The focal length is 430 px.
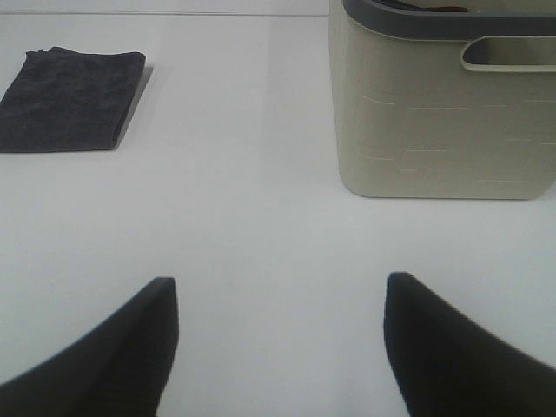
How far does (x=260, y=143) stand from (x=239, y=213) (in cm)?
10.3

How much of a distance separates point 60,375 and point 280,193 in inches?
15.03

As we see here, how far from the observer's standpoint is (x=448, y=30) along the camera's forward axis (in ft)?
0.92

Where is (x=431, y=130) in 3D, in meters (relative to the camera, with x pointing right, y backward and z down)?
(0.125, -0.356, -0.051)

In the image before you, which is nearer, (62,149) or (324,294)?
(324,294)

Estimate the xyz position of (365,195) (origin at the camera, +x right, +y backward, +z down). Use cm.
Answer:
(8.8, -43.7, 0.2)

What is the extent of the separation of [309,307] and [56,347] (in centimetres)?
20.4

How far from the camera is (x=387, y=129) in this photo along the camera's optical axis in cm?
35.8

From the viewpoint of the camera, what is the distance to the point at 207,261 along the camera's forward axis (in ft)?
1.30

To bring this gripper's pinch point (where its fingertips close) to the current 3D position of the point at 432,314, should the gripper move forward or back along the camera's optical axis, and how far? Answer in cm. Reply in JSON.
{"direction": "back", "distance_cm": 2.7}

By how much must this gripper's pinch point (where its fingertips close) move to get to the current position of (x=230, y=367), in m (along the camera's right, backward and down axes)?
(-0.037, -0.214, 0.102)

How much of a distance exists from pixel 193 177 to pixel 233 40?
0.875 feet

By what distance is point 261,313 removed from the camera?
14.29 inches

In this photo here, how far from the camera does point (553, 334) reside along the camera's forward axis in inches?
13.55

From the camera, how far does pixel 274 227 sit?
0.42 metres

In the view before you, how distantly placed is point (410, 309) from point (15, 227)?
42.3cm

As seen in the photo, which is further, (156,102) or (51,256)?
(156,102)

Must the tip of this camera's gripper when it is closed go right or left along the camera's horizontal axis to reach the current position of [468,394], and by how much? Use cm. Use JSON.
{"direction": "right", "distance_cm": 3.2}

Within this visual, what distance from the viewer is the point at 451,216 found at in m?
0.42

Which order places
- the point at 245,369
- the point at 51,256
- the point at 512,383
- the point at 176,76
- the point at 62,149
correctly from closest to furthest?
the point at 512,383 < the point at 245,369 < the point at 51,256 < the point at 62,149 < the point at 176,76

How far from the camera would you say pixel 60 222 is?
42.1 cm

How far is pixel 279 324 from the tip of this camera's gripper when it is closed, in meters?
0.25

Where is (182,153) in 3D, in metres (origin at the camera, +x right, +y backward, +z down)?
(-0.107, -0.486, -0.045)

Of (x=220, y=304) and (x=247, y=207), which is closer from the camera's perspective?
(x=220, y=304)

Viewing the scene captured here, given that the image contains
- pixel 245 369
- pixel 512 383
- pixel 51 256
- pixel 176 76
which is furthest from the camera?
pixel 176 76

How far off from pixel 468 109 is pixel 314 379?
0.24 m

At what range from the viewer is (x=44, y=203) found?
17.15 inches
